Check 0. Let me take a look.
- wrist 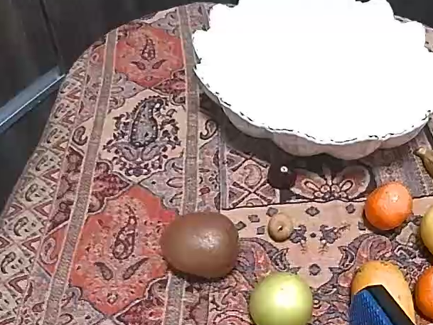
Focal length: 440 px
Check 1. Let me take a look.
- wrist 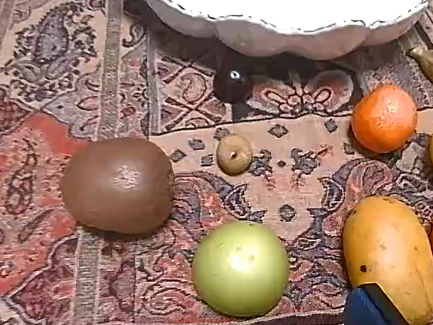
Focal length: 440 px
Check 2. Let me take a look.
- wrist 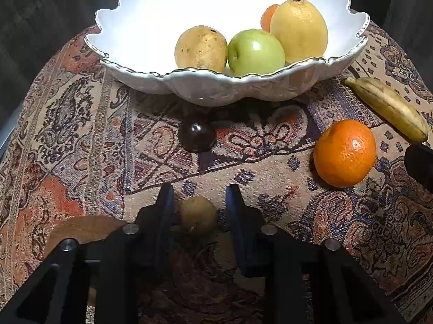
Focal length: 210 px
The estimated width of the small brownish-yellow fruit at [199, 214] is 2.2 centimeters.
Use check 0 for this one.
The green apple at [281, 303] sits 29.5 centimeters from the camera.
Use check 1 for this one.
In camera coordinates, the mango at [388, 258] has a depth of 19.6 centimeters.
